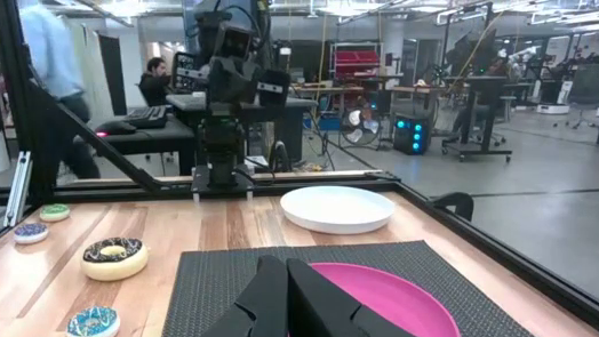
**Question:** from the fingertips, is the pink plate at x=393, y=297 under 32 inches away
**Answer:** yes

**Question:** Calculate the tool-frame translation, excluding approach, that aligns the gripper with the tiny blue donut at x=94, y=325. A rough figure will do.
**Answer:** It's 16 centimeters to the left and 17 centimeters down.

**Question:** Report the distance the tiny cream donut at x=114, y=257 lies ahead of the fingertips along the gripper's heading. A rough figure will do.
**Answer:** Still 31 centimeters.

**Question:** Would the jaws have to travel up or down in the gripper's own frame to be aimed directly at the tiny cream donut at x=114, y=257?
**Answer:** It's down.

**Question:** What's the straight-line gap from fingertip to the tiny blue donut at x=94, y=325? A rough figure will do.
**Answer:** 31 centimeters away.

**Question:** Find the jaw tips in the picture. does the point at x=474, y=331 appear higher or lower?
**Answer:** In the picture, the point at x=474, y=331 appears lower than the jaw tips.

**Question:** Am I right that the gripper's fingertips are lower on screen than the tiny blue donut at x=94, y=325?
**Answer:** No.

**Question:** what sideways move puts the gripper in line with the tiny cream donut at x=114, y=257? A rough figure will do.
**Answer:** Roughly 18 centimeters to the left.

